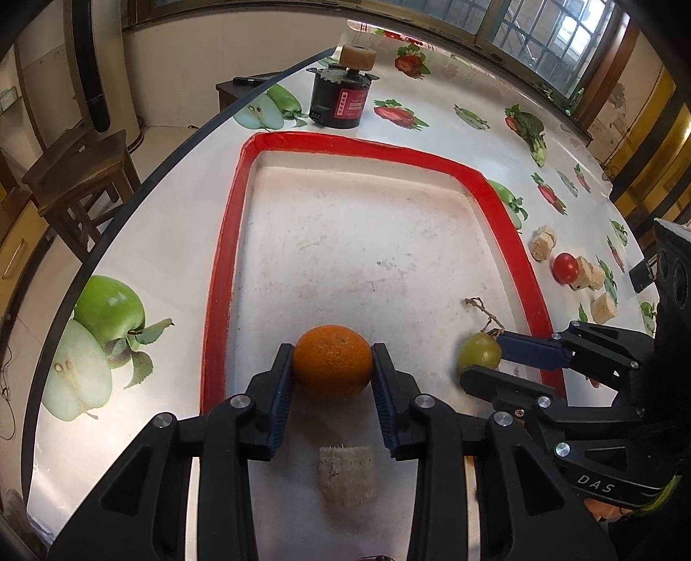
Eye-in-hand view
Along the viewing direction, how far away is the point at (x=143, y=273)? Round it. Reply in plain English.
The depth of the point at (x=143, y=273) is 5 inches.
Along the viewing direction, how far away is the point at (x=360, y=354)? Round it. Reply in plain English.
The depth of the point at (x=360, y=354) is 4 inches.
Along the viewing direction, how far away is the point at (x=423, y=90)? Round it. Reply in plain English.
The depth of the point at (x=423, y=90) is 15 inches.
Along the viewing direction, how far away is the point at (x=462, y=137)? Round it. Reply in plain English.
The depth of the point at (x=462, y=137) is 12 inches.
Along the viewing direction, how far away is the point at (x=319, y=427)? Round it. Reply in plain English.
The depth of the point at (x=319, y=427) is 5 inches.
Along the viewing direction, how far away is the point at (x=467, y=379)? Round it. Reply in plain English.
The depth of the point at (x=467, y=379) is 5 inches.
